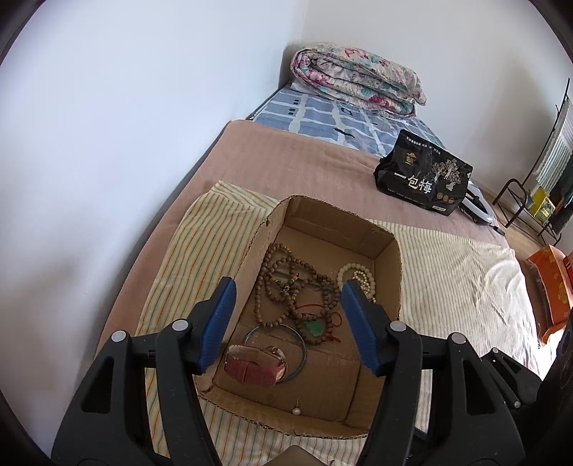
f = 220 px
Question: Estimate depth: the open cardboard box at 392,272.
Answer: 25.9 cm

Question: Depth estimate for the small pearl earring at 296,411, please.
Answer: 16.9 cm

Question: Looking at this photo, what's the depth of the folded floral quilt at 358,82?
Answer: 91.4 cm

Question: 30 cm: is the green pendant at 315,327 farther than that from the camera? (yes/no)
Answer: no

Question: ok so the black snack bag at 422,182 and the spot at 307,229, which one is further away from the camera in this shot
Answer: the black snack bag at 422,182

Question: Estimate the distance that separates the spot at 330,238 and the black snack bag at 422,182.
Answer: 29.5 cm

